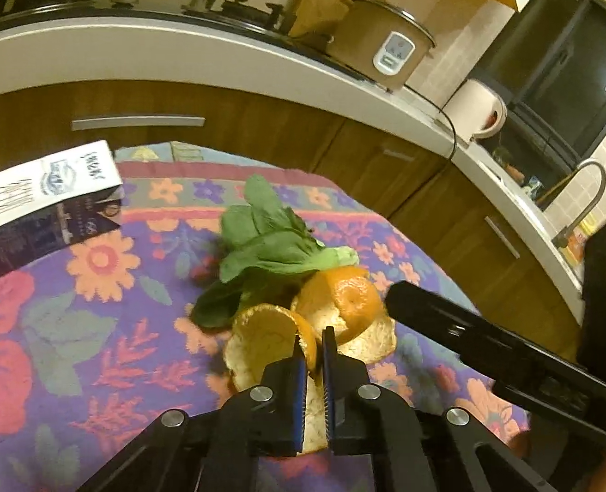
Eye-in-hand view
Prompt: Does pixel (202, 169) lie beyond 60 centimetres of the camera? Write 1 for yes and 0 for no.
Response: 0

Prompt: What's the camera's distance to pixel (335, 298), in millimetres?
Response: 141 millimetres.

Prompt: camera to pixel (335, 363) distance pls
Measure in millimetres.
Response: 94 millimetres.

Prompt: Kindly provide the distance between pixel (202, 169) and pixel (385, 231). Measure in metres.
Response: 0.204 metres.

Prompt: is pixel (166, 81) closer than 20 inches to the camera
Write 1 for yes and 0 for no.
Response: 1

